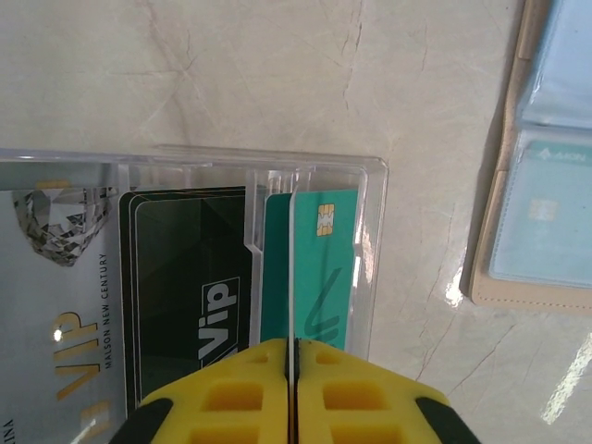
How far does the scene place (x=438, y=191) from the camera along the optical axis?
0.152 m

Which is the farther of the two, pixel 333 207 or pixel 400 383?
pixel 333 207

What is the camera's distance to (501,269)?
0.155 metres

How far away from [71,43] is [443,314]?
19.2 cm

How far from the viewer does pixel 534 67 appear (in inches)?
5.44

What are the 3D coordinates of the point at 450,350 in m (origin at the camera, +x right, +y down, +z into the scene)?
(0.074, 0.058, 0.166)

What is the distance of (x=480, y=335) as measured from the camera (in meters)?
0.165

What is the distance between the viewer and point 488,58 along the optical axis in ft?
0.462

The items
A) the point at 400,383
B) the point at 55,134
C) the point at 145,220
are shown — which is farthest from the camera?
the point at 55,134

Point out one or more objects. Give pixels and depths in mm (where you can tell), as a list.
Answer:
- clear plastic box (372, 176)
- smooth marbled table (277, 75): 143 mm
- pale card (541, 217): 147 mm
- teal chip card (326, 277): 129 mm
- silver VIP card (55, 305): 101 mm
- dark VIP card (185, 277): 109 mm

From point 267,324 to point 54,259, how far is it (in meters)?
0.063

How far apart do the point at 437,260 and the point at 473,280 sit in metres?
0.019

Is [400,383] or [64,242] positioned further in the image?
[64,242]

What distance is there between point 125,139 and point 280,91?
0.066 m

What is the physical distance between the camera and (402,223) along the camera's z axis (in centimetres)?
15.4

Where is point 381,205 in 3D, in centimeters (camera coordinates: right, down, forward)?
(3.8, -0.7, 15.1)

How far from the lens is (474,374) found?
0.169 m

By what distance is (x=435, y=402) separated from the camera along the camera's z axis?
0.200 ft
